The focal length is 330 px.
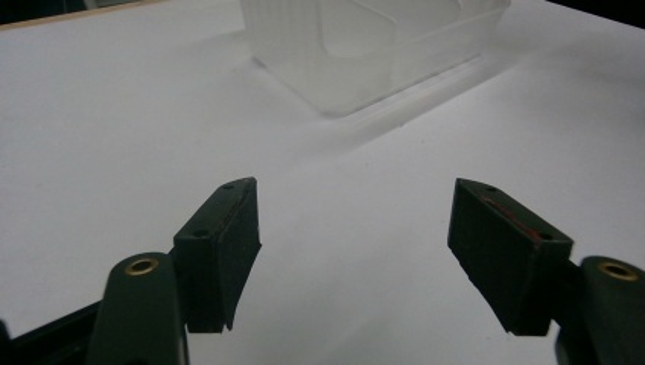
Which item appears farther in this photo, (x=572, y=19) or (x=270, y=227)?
(x=572, y=19)

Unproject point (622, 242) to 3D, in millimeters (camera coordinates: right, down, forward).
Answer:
(178, 35, 194)

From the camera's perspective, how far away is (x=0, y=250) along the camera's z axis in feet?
0.54

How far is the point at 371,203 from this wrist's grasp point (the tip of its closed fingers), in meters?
0.09

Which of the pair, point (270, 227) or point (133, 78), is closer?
point (270, 227)

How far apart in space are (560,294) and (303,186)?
0.15 metres

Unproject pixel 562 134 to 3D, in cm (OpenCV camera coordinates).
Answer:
(19.1, -3.9, 26.1)

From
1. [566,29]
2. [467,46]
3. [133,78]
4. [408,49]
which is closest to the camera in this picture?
[408,49]

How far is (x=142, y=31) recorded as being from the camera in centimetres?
33.2

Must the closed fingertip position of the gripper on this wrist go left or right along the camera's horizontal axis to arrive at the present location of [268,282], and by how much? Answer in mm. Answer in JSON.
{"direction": "left", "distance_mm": 36}

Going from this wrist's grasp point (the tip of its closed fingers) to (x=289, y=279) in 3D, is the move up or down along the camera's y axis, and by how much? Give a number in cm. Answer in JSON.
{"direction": "down", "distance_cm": 4.1}

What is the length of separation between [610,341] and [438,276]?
0.406 feet

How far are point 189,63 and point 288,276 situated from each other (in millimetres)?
227

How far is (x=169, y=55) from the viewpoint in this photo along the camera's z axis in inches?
11.90

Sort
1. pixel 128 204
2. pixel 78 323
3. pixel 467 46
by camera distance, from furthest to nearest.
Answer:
pixel 467 46, pixel 128 204, pixel 78 323

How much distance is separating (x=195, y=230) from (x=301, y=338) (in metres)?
0.10

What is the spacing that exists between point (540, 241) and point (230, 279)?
68mm

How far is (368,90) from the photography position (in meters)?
0.25

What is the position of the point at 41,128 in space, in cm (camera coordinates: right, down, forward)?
(-19.5, -3.8, 22.7)

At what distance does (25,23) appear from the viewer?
327mm

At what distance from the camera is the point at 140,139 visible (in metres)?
0.23

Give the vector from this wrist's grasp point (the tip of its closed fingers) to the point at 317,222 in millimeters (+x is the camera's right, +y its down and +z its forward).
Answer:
(-13, 15, 76)

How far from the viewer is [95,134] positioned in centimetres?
22.7

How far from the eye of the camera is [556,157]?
24.2 centimetres

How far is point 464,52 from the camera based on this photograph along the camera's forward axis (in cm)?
31.1

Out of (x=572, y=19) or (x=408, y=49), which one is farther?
(x=572, y=19)

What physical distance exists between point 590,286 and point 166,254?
84 mm
